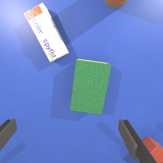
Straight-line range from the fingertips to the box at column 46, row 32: 0.147 meters.
